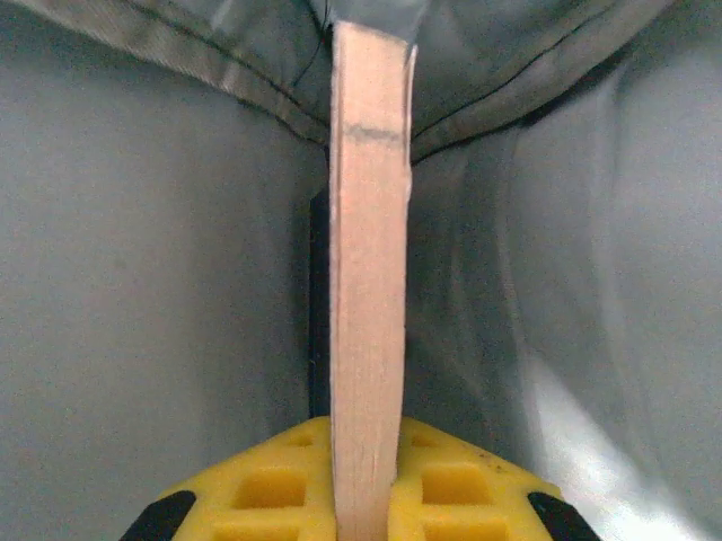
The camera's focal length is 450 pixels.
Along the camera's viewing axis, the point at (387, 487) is 6.1 centimetres out.
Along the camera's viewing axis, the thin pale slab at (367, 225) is 5.7 centimetres out.
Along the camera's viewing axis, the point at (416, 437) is 8.1 centimetres out.
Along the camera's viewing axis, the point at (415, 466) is 7.0 centimetres out.
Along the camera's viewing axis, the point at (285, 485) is 7.0 centimetres out.
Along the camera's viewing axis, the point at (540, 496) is 6.2 centimetres out.
